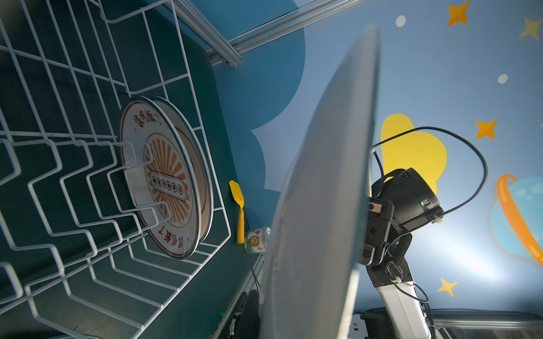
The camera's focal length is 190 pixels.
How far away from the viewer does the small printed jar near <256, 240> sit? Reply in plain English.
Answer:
Depth: 66.1 centimetres.
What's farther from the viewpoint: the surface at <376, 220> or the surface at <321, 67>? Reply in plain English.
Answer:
The surface at <321, 67> is the more distant one.
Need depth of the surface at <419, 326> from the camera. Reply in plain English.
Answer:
It's 32.8 centimetres away.
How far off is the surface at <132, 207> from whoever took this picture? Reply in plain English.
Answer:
Estimated at 30.6 centimetres.
